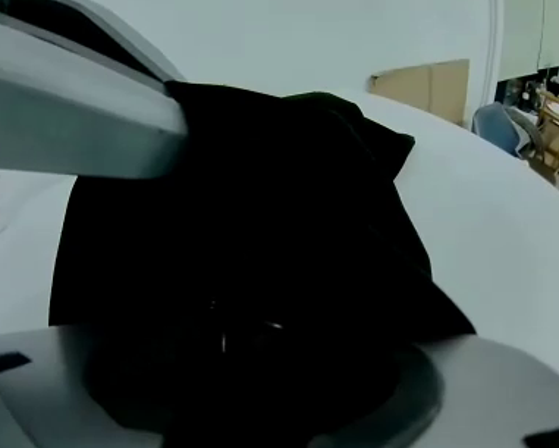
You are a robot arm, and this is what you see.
how far away is the spot at (391, 94) from the camera in this shot
A) 63.5 cm
B) 90.9 cm
Answer: A) 63.5 cm
how far away is the spot at (348, 49) from the camera in this shot
A) 32.5 cm
B) 20.6 cm
C) 51.1 cm
Answer: C) 51.1 cm
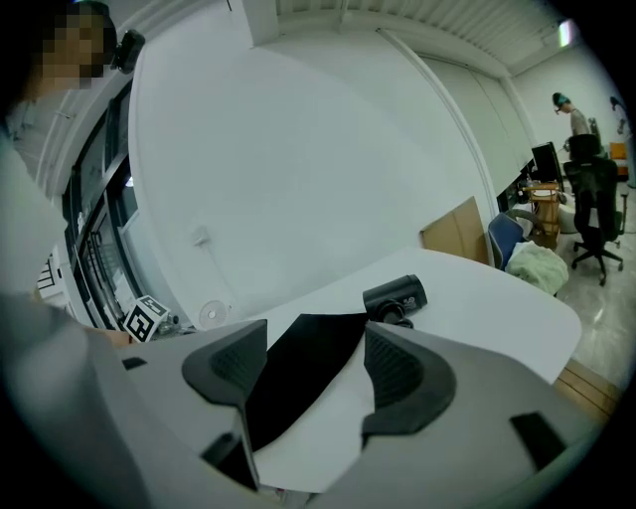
how far away is the spot at (215, 323) from the camera in this shot
A) 38.2 cm
B) 55.0 cm
C) 114.3 cm
D) 79.3 cm
Answer: B) 55.0 cm
how far away is the spot at (259, 195) from the camera in this shot
A) 367.0 cm
B) 118.9 cm
C) 67.7 cm
D) 208.9 cm
Answer: C) 67.7 cm
